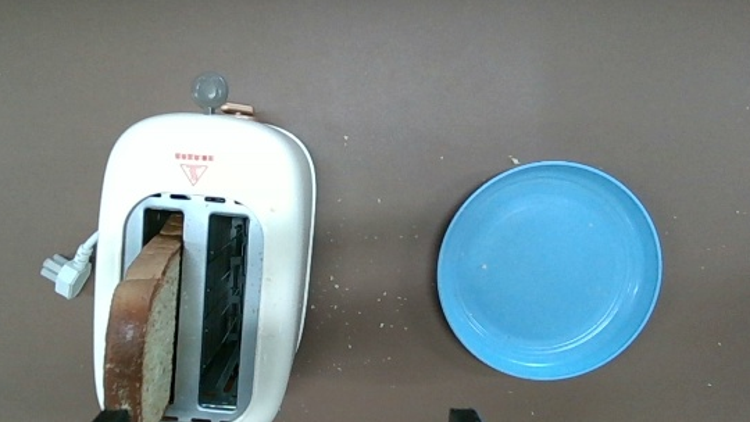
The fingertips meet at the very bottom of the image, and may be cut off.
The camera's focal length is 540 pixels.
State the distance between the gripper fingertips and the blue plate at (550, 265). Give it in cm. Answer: Around 39 cm.
